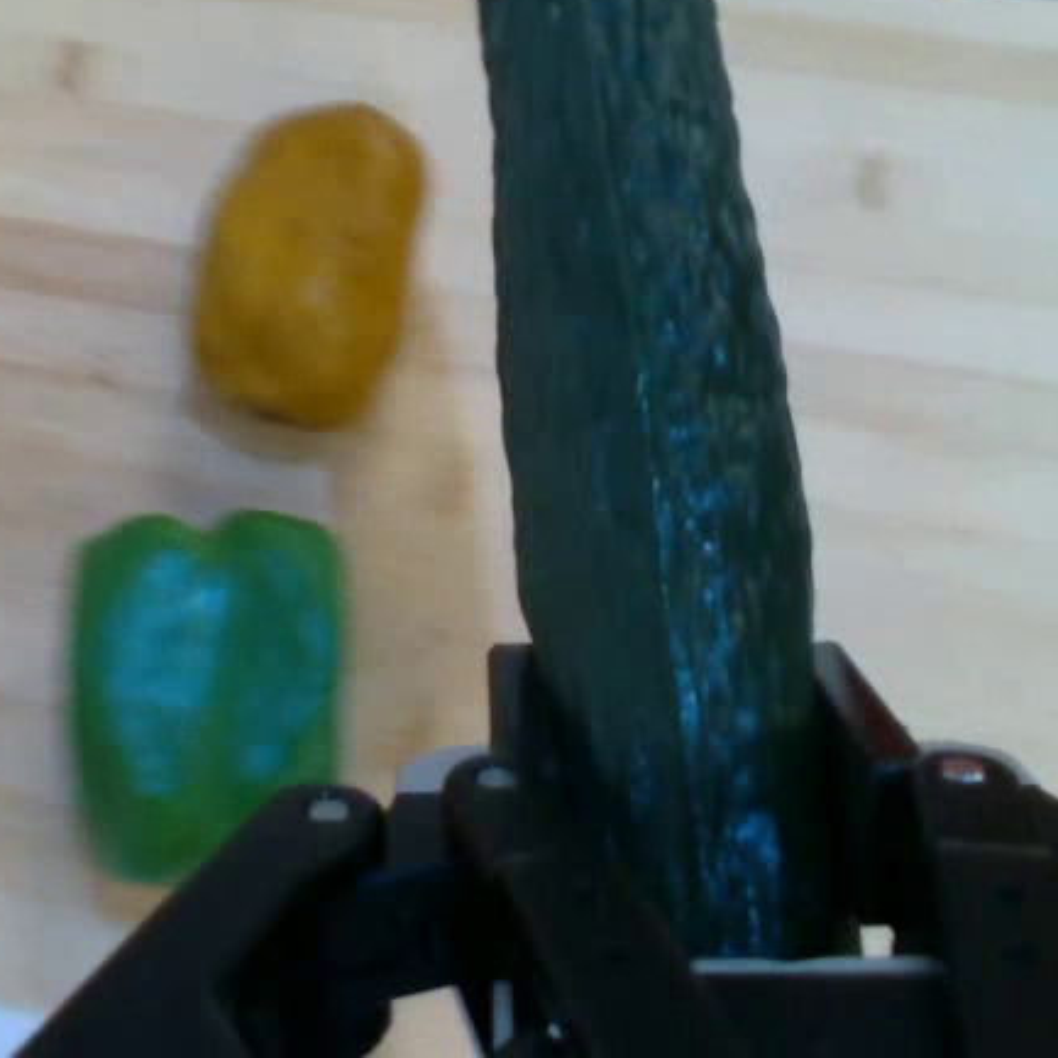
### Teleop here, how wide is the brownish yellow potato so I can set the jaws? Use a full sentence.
The span of the brownish yellow potato from edge to edge is 53 mm.

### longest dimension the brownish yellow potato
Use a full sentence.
The object referred to as the brownish yellow potato is roughly 85 mm long.

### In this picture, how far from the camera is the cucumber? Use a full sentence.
Looking through the camera, the cucumber is about 157 mm away.

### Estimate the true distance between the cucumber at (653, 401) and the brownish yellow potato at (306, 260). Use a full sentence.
In the real scene, the cucumber and the brownish yellow potato are separated by 227 mm, point to point.

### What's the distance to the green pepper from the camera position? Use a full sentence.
The green pepper sits 320 mm from the camera.

